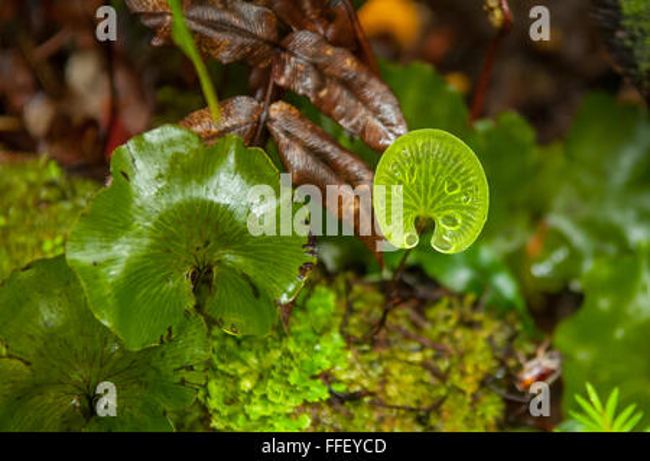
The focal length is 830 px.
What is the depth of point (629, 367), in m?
0.301
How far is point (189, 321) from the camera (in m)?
0.251
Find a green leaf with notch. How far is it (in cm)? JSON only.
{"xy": [187, 239], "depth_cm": 24.6}
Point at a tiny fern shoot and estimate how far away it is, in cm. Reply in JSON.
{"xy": [431, 191], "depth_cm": 24.0}
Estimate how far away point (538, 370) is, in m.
0.308
